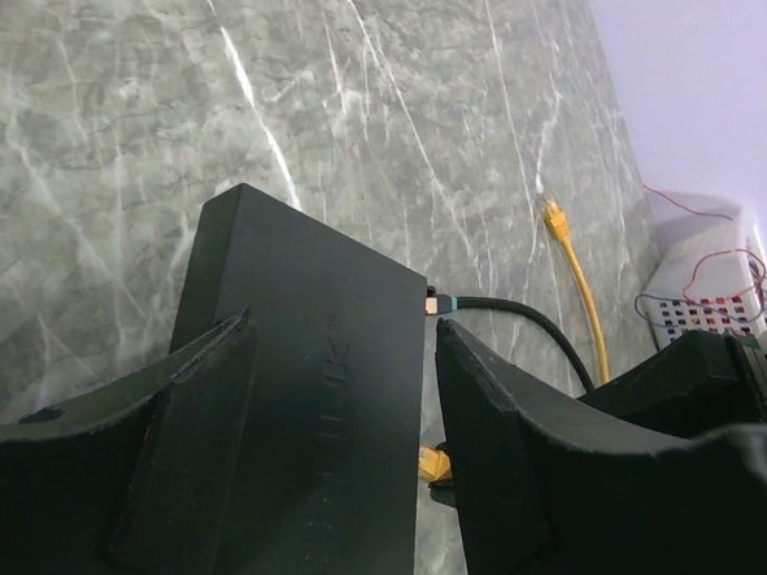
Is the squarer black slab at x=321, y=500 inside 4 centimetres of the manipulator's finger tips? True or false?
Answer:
false
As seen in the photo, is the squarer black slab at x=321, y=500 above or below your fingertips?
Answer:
below
